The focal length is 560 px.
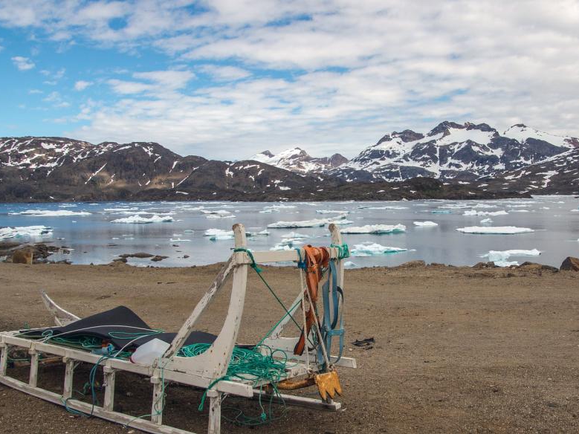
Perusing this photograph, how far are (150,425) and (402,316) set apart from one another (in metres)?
6.56

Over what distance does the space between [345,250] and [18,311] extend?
7.88m

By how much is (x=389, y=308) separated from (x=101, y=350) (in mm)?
7045

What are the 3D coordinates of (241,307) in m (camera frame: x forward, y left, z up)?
(4.22, 0.35, -0.68)

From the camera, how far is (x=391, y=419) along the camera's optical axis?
4688 millimetres

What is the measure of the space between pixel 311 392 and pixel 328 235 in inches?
1494

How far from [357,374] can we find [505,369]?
164 centimetres

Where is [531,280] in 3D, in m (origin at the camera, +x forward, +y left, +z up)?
(14.25, -6.33, -1.66)

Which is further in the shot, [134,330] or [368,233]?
[368,233]

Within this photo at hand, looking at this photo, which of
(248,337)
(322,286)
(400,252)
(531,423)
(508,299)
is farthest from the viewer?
(400,252)

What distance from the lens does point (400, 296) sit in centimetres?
1281

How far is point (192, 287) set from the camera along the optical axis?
14.6 metres

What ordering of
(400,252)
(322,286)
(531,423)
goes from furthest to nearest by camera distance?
(400,252) > (322,286) > (531,423)

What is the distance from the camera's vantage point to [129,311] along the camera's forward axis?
658 centimetres

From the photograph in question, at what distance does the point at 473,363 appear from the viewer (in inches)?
257

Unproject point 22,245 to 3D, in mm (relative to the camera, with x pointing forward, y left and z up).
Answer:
(36742, 17006, -1834)

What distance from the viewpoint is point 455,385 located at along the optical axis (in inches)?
219

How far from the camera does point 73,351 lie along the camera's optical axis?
5269 millimetres

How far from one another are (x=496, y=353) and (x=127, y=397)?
4528 mm

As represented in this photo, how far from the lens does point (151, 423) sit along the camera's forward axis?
4.61 meters

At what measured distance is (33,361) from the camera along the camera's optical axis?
224 inches

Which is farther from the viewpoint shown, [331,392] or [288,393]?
[288,393]
